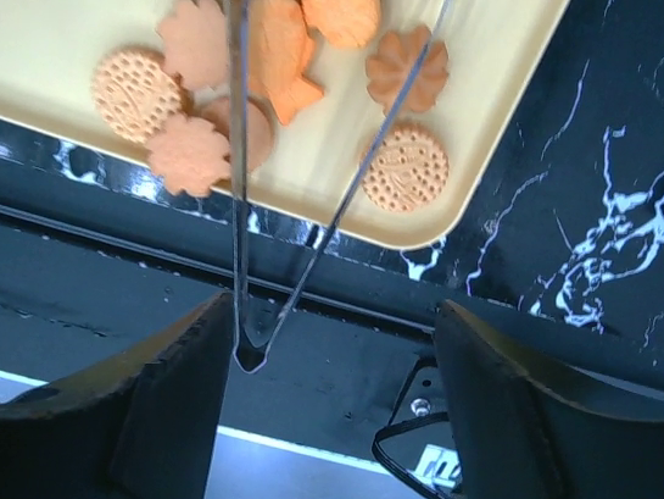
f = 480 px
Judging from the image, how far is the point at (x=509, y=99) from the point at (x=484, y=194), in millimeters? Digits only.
56
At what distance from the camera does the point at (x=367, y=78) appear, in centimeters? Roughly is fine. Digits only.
25
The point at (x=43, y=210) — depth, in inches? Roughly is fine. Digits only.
12
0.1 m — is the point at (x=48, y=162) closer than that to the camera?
No
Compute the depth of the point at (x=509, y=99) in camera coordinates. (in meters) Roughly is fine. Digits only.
0.25
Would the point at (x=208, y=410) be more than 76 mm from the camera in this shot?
Yes
